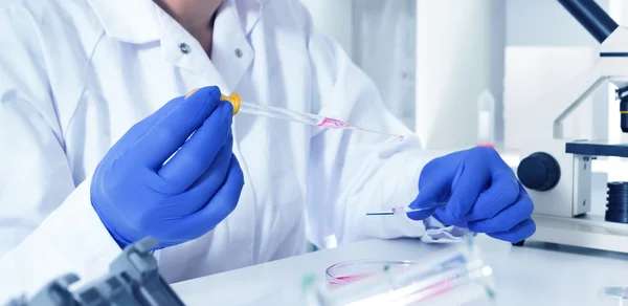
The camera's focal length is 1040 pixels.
Depth-wise, which is further back, the blue nitrile glove at <175, 181> or pixel <574, 243>?
=> pixel <574, 243>
How far apart, point to point, are pixel <180, 151> and pixel <205, 150>?
=> around 1.8 centimeters
What is the distance between the camera and the pipette at <289, 114>?
=> around 80.8 centimeters
Please tell me the depth of the petri dish as seen from the camera.
=> around 79.5 centimeters
I need to know which of pixel <290, 149> and pixel <180, 151> is farther from the camera.
=> pixel <290, 149>
Estimate, in the real 3D scene, the distance from the blue nitrile glove at <175, 181> to the pipette at <289, 114>.
=> around 13.0 centimeters
Let me check the distance from pixel <574, 243> to the petri dish at <361, 269>.
=> around 21.5 centimeters
Find the depth of pixel <205, 150>.
=> around 72.2 centimeters
